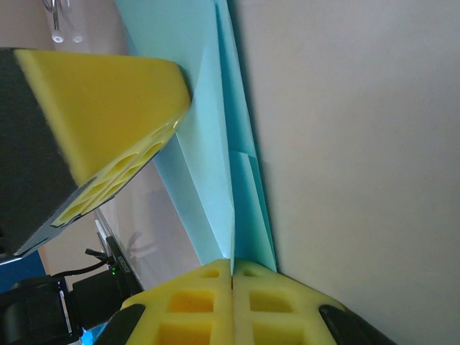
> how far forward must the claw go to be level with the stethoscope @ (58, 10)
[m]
Estimated 0.307 metres.
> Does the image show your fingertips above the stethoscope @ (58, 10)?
No.
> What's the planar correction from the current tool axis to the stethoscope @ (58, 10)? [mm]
Go 204 millimetres to the left and 95 millimetres up.
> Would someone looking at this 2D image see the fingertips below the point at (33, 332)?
No.
